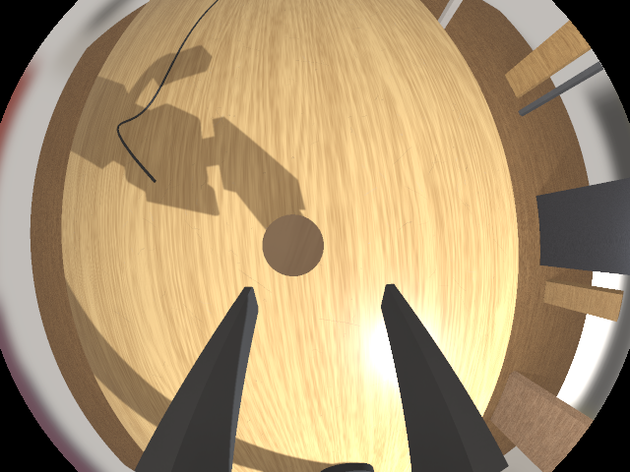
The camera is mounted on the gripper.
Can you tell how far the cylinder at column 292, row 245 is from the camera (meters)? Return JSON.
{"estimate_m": 0.106}
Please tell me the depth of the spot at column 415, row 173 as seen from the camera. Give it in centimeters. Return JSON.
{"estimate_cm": 17.9}
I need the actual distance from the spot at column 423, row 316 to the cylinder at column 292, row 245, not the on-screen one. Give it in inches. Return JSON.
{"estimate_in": 6.2}
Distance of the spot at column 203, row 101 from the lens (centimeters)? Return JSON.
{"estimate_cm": 17.7}
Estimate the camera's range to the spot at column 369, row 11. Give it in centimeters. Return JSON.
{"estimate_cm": 18.1}
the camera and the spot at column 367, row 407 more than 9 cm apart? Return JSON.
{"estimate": true}
